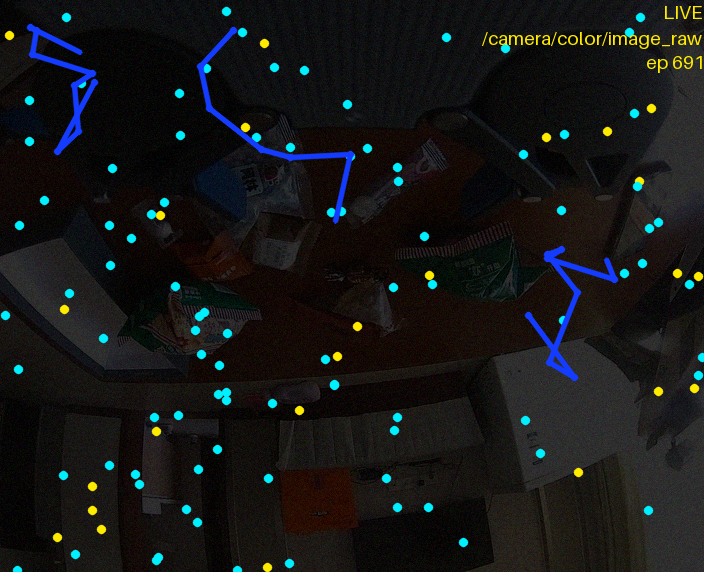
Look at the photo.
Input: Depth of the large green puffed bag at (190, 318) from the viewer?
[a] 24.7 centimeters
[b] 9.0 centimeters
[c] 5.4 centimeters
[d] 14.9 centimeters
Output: [a]
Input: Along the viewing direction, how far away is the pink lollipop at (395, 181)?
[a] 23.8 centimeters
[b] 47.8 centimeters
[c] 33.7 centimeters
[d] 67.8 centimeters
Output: [a]
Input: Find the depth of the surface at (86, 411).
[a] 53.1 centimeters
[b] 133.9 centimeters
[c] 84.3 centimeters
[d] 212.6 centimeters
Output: [d]
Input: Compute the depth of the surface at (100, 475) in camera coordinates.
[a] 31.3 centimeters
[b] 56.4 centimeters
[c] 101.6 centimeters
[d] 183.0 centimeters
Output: [d]
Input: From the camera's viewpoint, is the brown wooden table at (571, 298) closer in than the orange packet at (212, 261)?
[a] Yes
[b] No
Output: [b]
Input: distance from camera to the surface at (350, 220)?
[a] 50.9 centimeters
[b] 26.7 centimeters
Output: [b]
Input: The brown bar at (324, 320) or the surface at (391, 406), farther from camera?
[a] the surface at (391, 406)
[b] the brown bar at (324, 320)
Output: [a]
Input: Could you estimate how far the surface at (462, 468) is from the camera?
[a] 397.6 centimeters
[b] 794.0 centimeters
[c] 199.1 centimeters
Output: [c]
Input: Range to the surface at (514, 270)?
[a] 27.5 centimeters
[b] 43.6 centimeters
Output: [a]
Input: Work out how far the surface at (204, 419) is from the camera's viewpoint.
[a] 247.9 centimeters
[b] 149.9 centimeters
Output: [a]
